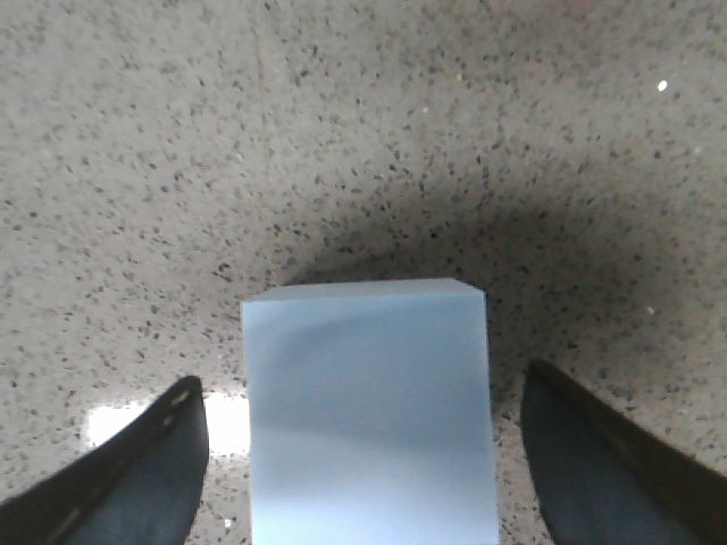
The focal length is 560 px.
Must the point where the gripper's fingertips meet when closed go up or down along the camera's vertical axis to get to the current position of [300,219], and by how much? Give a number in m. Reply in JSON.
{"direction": "up", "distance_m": 0.046}

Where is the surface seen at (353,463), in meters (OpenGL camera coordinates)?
(-0.001, -0.050, -0.137)

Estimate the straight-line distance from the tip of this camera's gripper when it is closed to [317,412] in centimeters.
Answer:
2.6

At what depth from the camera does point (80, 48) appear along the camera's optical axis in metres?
0.20

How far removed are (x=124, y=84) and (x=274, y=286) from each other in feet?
0.29

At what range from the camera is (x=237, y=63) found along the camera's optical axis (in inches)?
7.74

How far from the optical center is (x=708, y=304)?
0.19 m

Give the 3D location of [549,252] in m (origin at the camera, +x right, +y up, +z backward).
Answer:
(0.066, 0.002, -0.195)

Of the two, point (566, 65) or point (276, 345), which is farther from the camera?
point (566, 65)

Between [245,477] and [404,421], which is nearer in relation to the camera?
[404,421]

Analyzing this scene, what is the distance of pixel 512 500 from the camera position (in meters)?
0.20

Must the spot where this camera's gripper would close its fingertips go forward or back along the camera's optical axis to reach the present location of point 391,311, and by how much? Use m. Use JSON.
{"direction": "forward", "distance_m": 0.022}

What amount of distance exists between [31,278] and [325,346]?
4.86 inches

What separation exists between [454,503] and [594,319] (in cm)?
9.1

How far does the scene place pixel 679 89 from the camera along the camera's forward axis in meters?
0.19

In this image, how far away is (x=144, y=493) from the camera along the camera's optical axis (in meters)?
0.08

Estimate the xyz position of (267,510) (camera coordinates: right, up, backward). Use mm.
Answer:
(-23, -61, -138)

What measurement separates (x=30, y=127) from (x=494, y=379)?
0.18 meters

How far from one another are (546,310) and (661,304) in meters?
0.04

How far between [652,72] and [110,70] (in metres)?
0.19

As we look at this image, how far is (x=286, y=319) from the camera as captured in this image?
13.9 cm

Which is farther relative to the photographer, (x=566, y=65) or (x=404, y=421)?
(x=566, y=65)

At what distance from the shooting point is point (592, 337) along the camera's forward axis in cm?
19.5

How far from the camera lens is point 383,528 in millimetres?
137

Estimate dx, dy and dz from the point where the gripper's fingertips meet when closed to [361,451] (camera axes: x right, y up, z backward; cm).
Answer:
(-0.3, -1.5, -2.1)
